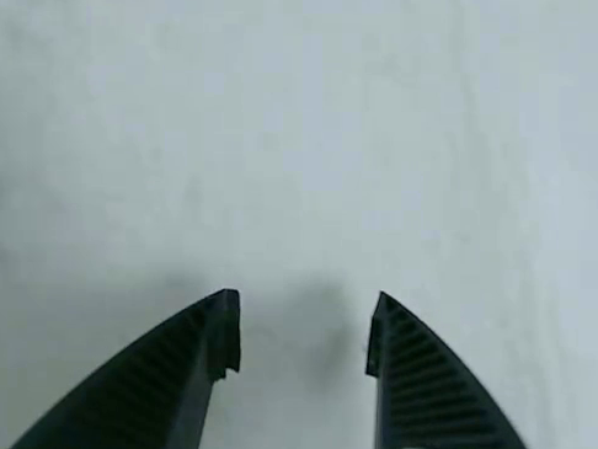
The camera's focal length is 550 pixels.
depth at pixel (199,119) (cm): 14.1
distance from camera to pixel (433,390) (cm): 9.9
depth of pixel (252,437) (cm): 13.4
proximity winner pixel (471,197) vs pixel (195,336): pixel (195,336)
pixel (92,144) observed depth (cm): 14.1
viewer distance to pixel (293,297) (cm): 13.8
